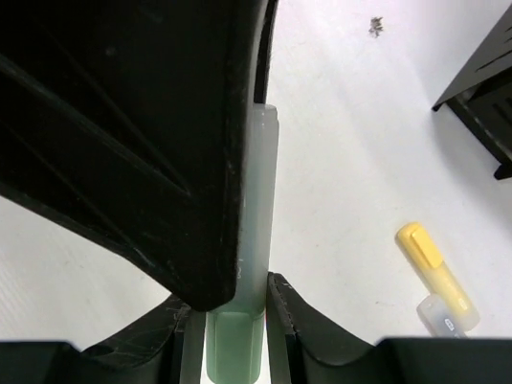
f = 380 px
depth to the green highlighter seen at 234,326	5.6 in
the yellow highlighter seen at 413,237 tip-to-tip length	4.6 in
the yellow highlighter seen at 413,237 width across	0.9 in
